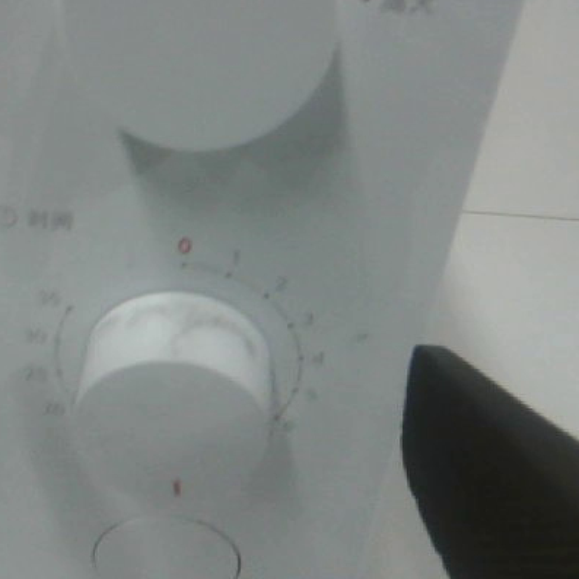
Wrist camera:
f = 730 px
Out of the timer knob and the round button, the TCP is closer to the timer knob.
